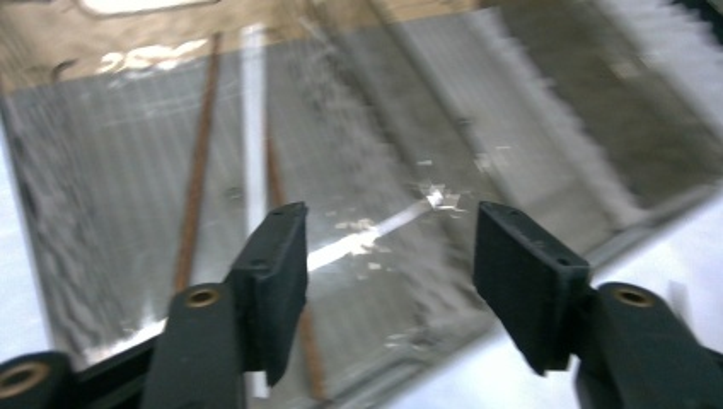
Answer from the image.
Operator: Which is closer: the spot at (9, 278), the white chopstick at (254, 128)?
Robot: The spot at (9, 278).
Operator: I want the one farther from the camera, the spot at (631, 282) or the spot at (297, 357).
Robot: The spot at (631, 282).
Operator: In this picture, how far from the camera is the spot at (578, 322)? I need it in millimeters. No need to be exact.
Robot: 71 millimetres.
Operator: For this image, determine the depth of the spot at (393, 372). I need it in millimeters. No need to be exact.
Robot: 211 millimetres.
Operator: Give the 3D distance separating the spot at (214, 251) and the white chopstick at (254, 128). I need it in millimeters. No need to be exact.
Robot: 88 millimetres.
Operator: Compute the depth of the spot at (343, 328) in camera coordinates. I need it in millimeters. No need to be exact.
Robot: 212 millimetres.
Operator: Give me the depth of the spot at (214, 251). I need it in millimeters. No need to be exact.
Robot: 212 millimetres.
